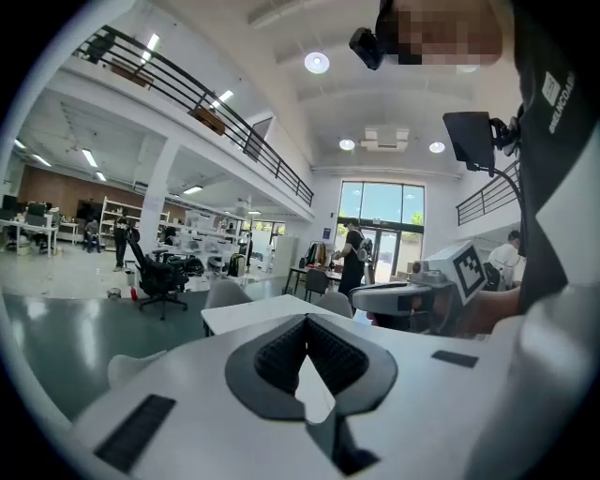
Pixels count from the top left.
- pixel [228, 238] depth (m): 2.8
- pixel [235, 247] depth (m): 2.7
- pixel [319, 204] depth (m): 5.5
